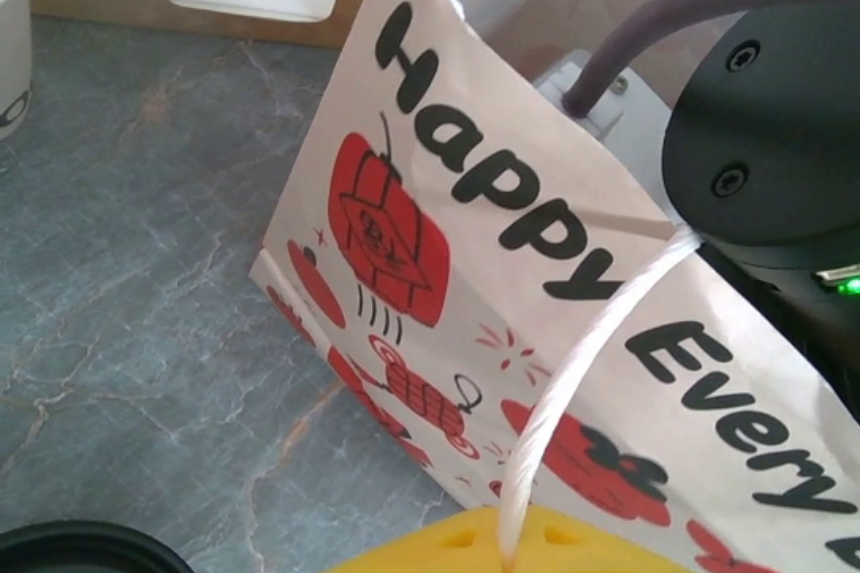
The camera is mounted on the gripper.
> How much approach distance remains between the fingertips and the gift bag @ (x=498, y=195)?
5.6 cm
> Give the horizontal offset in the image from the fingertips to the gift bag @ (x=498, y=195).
Left 0.2 cm
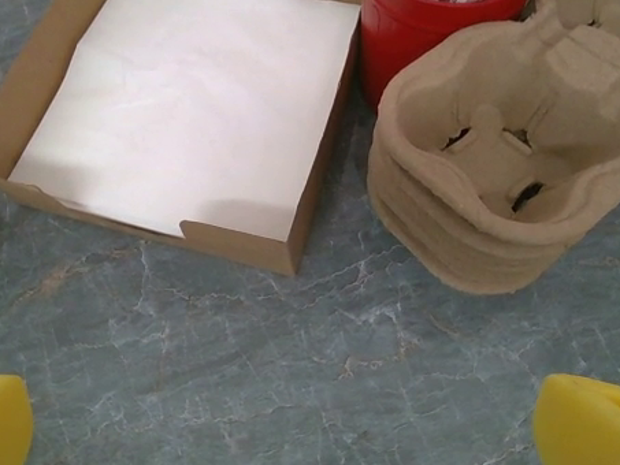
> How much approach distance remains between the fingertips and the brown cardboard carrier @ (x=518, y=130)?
18.3 cm
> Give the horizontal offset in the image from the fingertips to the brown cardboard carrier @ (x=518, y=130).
Right 11.8 cm
